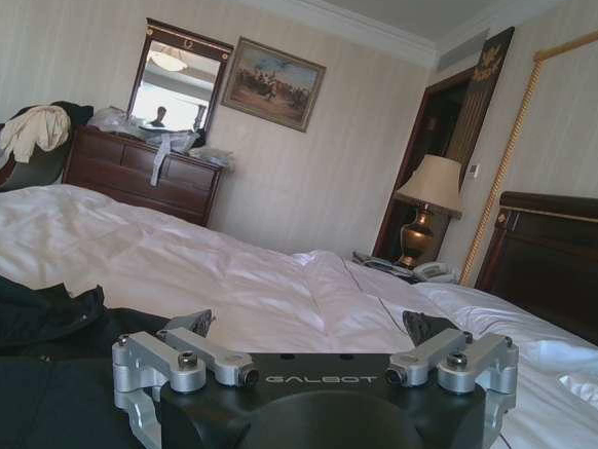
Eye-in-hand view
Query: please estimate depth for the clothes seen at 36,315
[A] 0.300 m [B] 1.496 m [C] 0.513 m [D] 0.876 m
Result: C
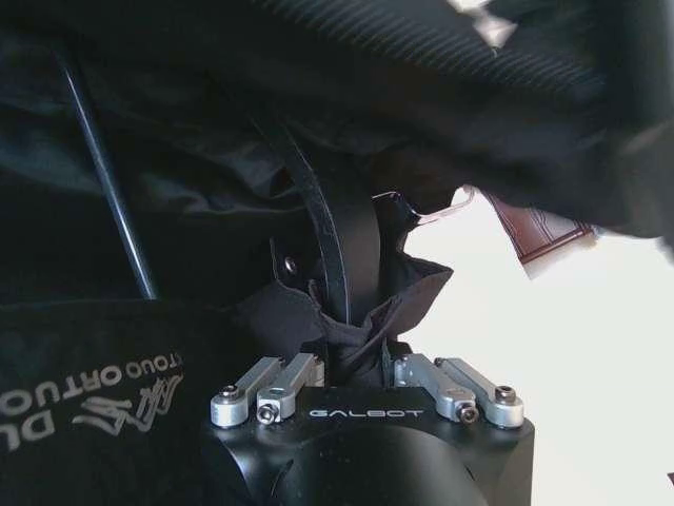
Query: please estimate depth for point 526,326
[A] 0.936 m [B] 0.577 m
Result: A
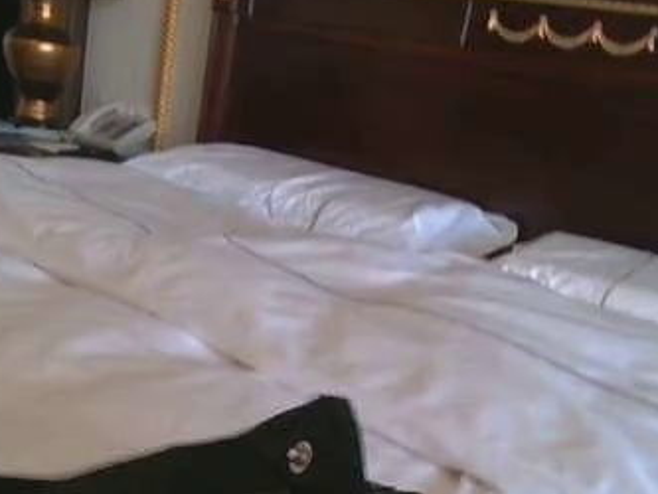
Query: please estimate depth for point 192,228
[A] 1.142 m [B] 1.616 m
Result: A
